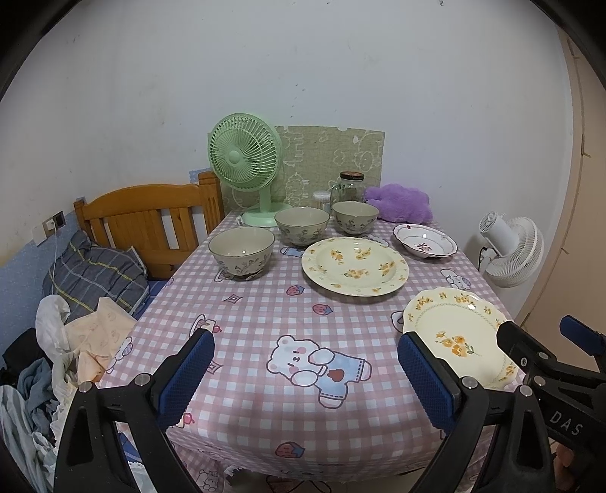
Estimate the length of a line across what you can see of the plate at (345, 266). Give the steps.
Real span ≈ 20.3 cm
Edges: (302, 262), (408, 271)
Apparent span = √((408 − 302)² + (271 − 262)²) = 106 px
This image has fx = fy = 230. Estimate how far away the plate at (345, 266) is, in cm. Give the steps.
Distance from the camera = focal length × real span / apparent span = 230 × 20.3 / 106 = 44.0 cm
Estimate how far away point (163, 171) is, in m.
0.74
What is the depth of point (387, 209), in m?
0.68
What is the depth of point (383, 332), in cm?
33.2
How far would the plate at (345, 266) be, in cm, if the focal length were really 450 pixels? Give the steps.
Distance from the camera = focal length × real span / apparent span = 450 × 20.3 / 106 = 86.2 cm
